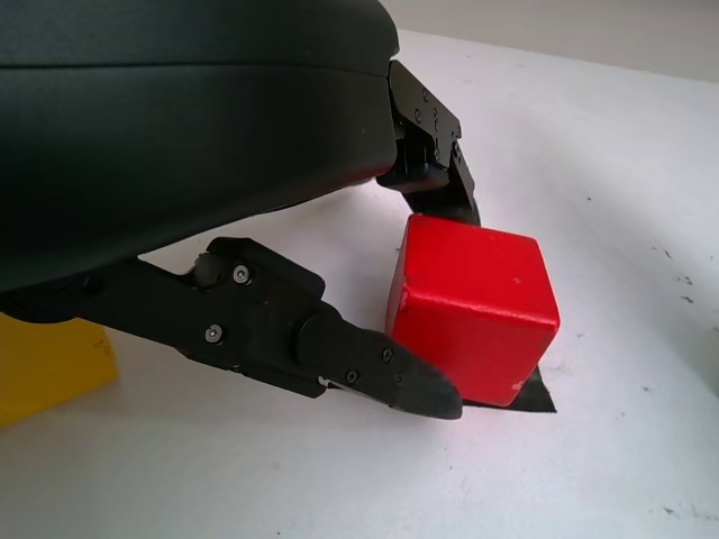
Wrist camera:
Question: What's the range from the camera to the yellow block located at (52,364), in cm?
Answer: 13 centimeters

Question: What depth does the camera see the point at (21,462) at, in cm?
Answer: 13 centimeters

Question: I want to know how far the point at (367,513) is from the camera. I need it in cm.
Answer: 13 centimeters

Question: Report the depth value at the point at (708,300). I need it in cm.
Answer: 23 centimeters

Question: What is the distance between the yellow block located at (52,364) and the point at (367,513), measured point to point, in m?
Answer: 0.11 meters

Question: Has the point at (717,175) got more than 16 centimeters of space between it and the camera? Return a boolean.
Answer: true

